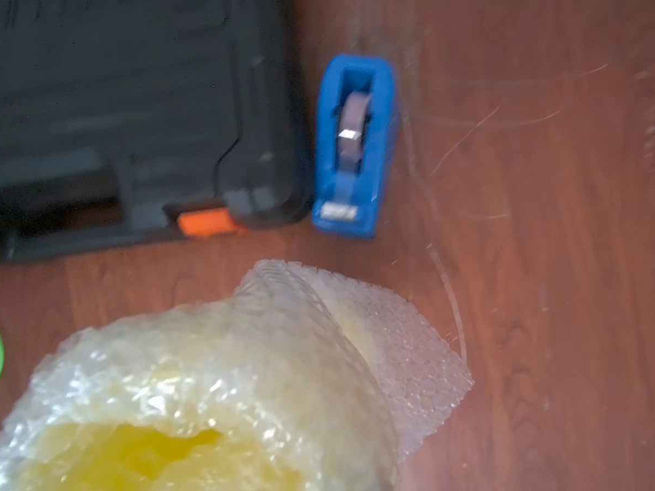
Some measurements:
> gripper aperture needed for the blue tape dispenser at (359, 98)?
57 millimeters
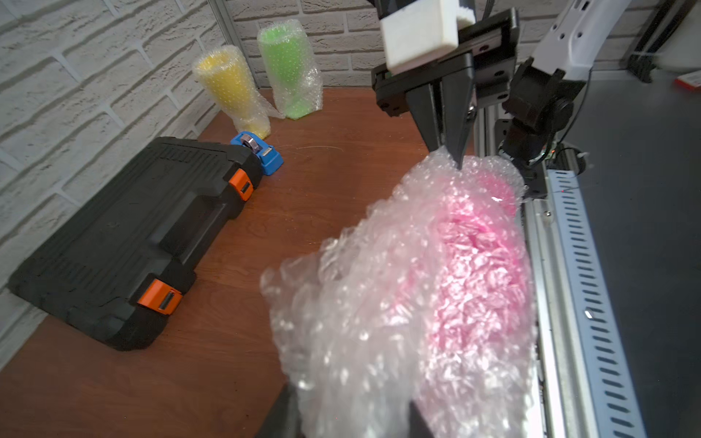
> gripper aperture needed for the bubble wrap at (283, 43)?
119 millimeters
